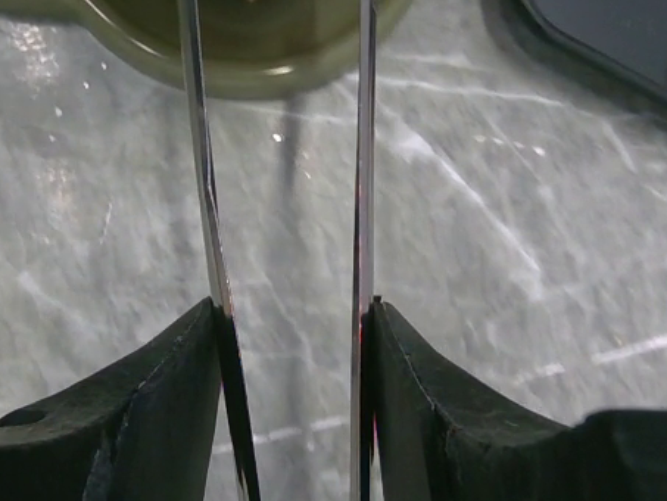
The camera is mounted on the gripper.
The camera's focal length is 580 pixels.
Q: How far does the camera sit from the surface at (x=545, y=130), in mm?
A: around 269 mm
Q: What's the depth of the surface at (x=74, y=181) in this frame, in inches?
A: around 9.1 in
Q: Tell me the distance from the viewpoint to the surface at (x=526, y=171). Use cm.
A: around 26.7 cm
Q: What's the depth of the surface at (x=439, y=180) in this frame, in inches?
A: around 10.2 in
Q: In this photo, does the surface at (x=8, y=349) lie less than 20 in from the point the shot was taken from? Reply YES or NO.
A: YES
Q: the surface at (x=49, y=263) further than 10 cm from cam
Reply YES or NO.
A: YES
